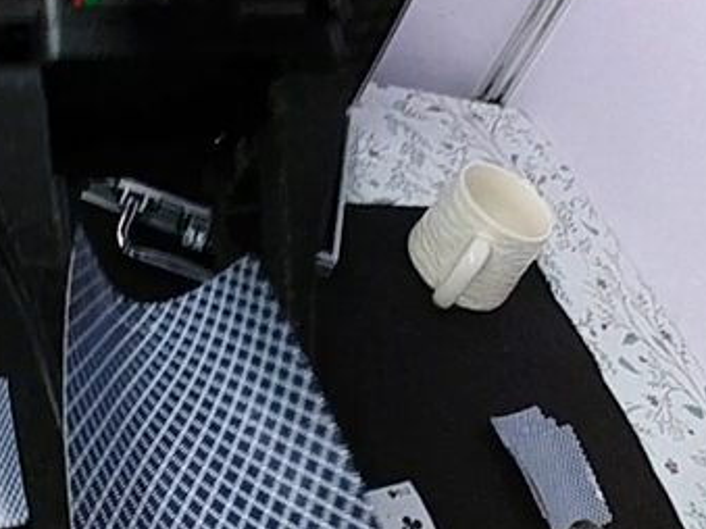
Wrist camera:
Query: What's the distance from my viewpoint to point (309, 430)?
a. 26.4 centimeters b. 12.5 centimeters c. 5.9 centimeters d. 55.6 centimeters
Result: b.
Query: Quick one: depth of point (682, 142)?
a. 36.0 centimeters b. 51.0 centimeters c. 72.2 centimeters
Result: c.
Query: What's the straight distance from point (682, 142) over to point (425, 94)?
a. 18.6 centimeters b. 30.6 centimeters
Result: b.
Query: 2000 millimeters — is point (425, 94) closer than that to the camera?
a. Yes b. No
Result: a.
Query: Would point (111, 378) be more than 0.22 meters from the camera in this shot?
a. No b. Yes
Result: a.
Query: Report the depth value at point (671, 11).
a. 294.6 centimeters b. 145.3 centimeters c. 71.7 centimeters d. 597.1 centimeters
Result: c.
